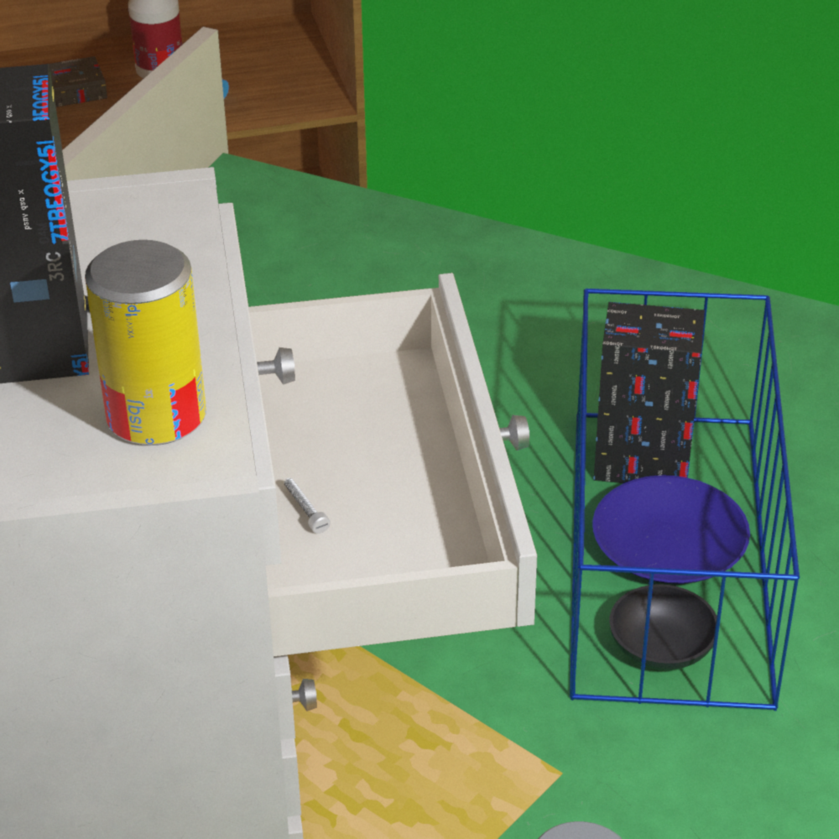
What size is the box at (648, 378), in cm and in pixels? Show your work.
Real span ≈ 17.6 cm
Edge pixels: (640, 478), (655, 305)
Apparent span = √((655 − 640)² + (478 − 305)²) = 174 px
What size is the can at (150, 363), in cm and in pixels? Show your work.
Real span ≈ 13.4 cm
Edge pixels: (133, 240), (162, 444)
Apparent span = √((162 − 133)² + (444 − 240)²) = 206 px
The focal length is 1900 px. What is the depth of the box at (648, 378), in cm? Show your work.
Depth = focal length × real span ÷ apparent span = 1900 × 17.6 ÷ 174 = 192.2 cm
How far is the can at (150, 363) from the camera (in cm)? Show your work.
Depth = focal length × real span ÷ apparent span = 1900 × 13.4 ÷ 206 = 123.6 cm
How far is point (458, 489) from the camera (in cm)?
145.8
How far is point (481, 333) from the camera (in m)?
2.080
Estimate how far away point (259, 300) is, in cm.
213.1
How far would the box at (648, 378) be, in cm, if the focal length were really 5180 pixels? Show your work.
Depth = focal length × real span ÷ apparent span = 5180 × 17.6 ÷ 174 = 524.0 cm
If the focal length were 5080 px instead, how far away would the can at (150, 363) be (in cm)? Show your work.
Depth = focal length × real span ÷ apparent span = 5080 × 13.4 ÷ 206 = 330.4 cm
